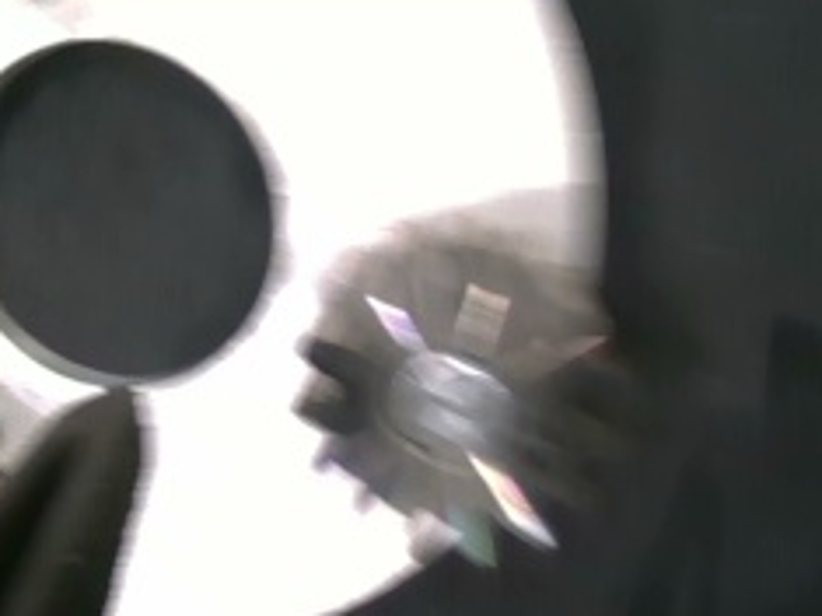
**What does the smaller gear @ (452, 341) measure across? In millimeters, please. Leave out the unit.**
41

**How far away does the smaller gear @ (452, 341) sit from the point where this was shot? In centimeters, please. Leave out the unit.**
14.6

